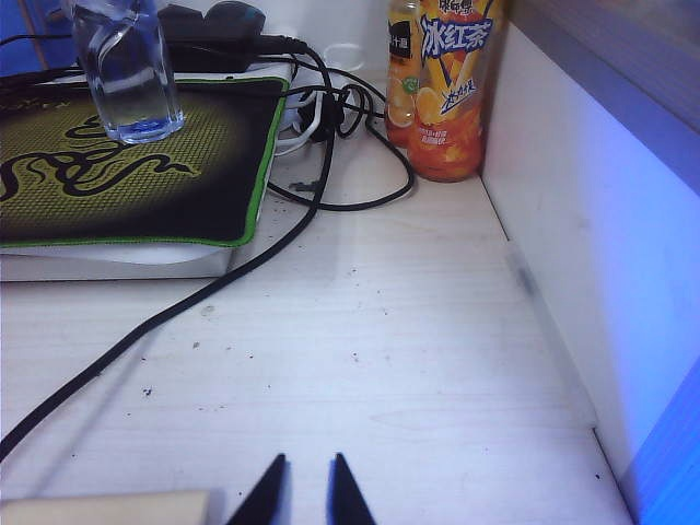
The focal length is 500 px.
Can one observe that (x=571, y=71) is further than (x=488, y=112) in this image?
No

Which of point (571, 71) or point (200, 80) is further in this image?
point (200, 80)

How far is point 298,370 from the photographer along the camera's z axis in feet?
0.91

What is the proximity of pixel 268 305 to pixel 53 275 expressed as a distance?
5.48 inches

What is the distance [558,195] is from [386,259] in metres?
0.12

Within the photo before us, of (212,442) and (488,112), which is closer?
(212,442)

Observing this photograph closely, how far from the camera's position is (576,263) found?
26.8 centimetres

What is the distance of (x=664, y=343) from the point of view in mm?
196

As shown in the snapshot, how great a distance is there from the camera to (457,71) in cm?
37.7

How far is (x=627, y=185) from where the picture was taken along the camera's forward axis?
22.1 cm

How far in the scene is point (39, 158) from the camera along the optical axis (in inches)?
13.48

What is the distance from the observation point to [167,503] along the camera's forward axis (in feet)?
0.71

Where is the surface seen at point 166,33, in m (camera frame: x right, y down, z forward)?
(-0.185, -0.223, 0.489)

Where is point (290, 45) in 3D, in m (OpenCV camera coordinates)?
(-0.065, -0.213, 0.494)

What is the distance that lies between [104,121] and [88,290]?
121 millimetres

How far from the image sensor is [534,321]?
0.30 m

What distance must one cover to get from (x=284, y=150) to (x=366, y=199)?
0.304ft
